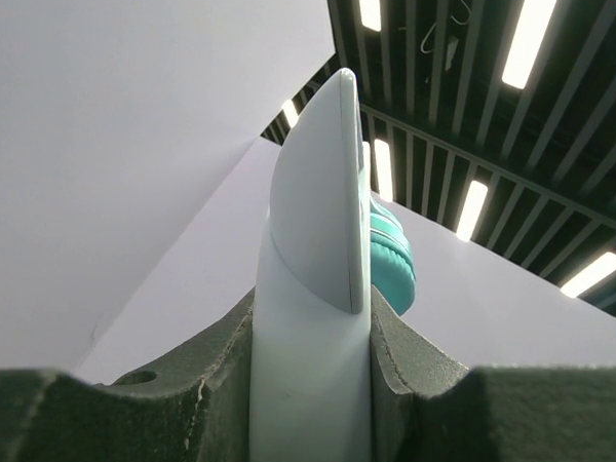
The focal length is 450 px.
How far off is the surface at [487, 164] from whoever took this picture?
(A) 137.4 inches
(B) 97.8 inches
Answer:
(B) 97.8 inches
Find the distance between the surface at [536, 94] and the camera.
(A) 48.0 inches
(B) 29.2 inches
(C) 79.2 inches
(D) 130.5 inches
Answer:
(C) 79.2 inches
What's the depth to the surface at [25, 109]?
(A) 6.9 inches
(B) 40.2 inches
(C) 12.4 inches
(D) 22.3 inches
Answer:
(D) 22.3 inches
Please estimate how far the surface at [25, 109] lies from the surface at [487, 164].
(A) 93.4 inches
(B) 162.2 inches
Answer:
(A) 93.4 inches
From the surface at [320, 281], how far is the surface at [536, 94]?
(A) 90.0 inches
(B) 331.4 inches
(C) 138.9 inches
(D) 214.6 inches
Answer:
(A) 90.0 inches
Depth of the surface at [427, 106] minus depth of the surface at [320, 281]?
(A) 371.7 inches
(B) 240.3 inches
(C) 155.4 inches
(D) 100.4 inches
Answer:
(D) 100.4 inches
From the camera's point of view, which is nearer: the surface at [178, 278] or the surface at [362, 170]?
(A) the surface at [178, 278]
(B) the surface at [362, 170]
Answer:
(B) the surface at [362, 170]
